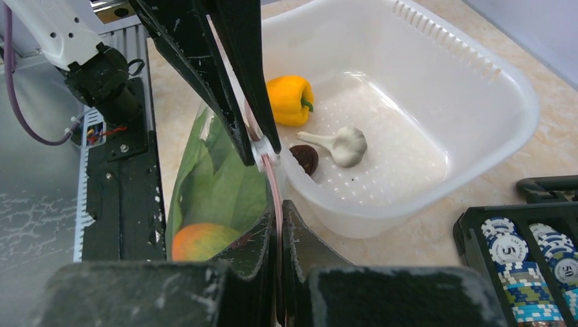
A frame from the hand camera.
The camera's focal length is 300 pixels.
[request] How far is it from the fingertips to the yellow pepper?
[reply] 13.0 in.
